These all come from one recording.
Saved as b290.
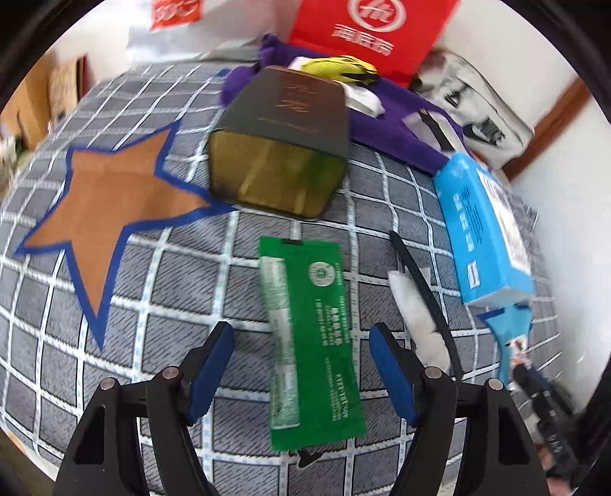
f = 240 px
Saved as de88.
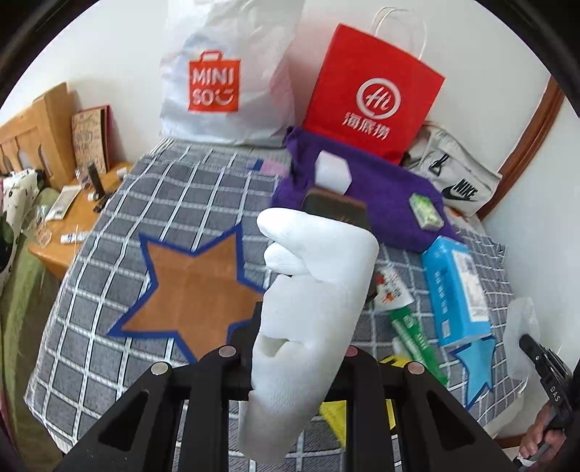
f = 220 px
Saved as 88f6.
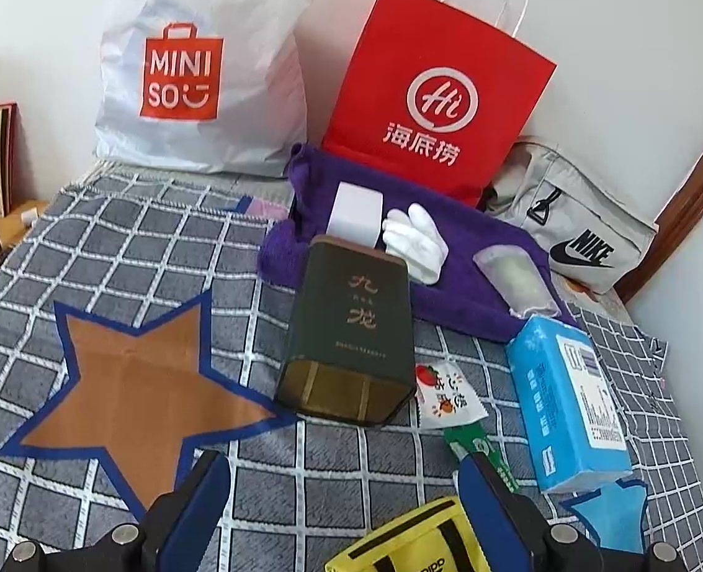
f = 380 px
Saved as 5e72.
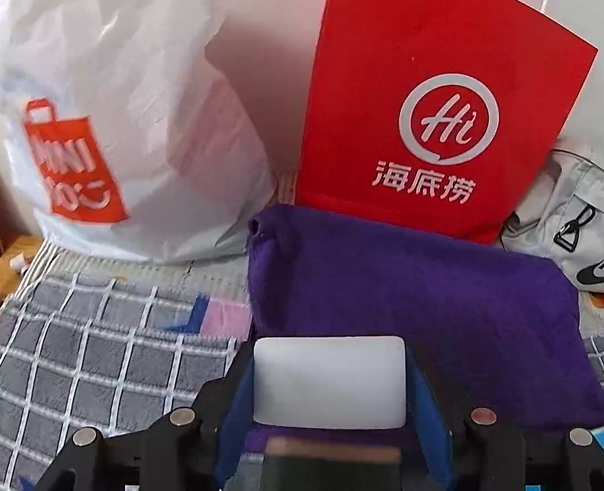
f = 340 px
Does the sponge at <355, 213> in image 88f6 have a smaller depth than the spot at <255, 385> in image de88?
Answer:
Nope.
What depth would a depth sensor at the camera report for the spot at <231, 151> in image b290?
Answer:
Roughly 11.2 centimeters.
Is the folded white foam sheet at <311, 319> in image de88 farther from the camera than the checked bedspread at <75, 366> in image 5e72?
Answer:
Nope.
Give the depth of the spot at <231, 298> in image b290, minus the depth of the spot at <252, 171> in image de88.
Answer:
-20.6 centimeters.
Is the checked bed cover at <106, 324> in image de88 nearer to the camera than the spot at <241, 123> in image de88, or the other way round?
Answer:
The checked bed cover at <106, 324> in image de88.
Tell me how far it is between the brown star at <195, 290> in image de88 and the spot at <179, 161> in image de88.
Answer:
Roughly 22.2 centimeters.
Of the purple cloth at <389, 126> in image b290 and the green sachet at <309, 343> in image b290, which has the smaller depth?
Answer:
The green sachet.
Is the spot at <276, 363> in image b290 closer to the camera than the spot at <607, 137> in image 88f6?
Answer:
Yep.
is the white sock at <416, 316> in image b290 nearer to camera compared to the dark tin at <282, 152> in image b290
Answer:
Nope.
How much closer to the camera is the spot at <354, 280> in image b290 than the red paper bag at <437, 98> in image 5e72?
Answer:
7.6 centimeters.
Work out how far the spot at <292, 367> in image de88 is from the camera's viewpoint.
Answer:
Roughly 6.0 centimeters.
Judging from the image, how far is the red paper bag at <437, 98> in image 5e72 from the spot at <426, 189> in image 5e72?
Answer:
Roughly 9.2 centimeters.
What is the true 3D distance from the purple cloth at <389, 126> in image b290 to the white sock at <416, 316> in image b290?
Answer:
Roughly 18.5 centimeters.
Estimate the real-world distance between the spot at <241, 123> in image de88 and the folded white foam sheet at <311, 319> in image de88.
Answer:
Roughly 34.2 centimeters.
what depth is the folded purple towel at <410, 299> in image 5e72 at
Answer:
Roughly 31.0 centimeters.
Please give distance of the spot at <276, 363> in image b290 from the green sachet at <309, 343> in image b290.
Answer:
Roughly 2.1 centimeters.
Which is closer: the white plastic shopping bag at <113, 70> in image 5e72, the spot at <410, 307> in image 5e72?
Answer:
The white plastic shopping bag at <113, 70> in image 5e72.
